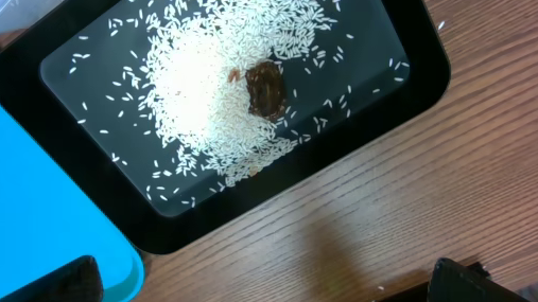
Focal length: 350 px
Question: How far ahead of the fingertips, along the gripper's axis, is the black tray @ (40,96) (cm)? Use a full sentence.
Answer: Only counting the approach direction, the black tray @ (40,96) is forward of the fingertip plane by 17.9 cm.

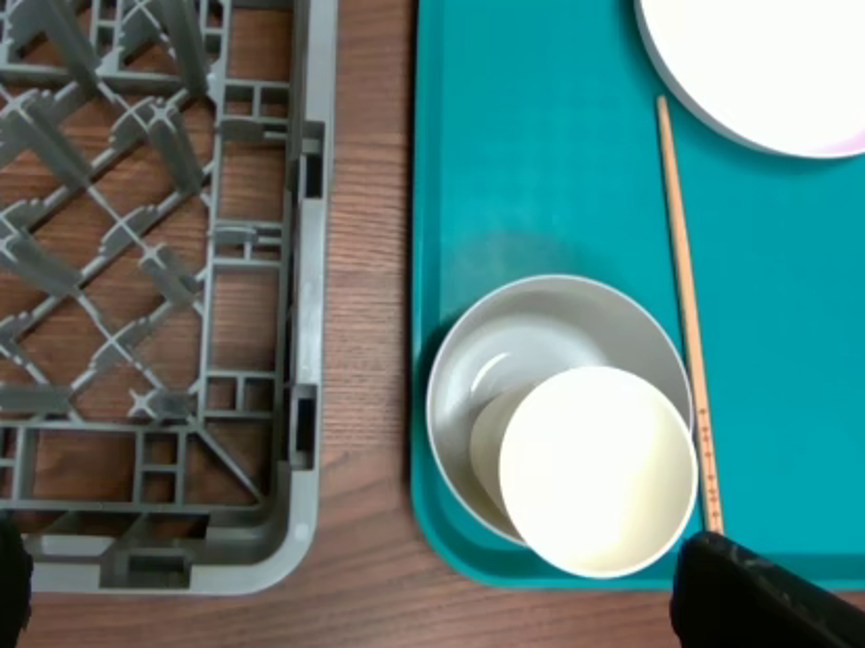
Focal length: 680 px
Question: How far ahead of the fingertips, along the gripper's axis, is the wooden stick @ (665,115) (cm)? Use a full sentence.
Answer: Only counting the approach direction, the wooden stick @ (665,115) is forward of the fingertip plane by 30.5 cm.

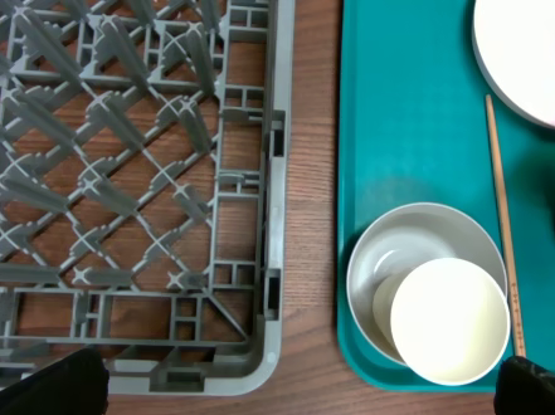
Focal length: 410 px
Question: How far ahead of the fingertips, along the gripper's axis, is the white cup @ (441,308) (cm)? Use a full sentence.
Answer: Only counting the approach direction, the white cup @ (441,308) is forward of the fingertip plane by 13.2 cm.

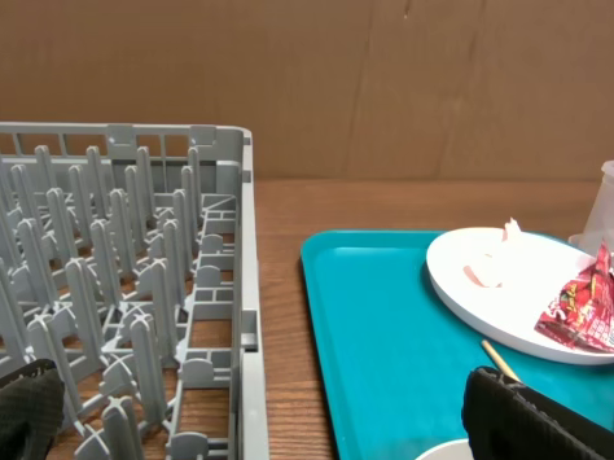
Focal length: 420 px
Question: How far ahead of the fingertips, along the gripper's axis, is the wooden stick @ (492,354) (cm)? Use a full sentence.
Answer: Only counting the approach direction, the wooden stick @ (492,354) is forward of the fingertip plane by 17.7 cm.

